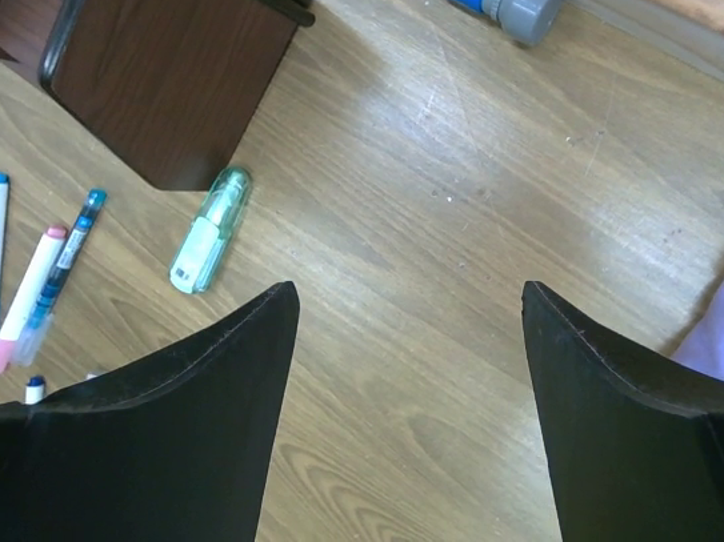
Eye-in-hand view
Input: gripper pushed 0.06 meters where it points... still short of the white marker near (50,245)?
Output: yes
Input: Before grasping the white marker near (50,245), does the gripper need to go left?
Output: yes
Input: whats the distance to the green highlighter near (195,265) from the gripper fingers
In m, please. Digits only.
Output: 0.225
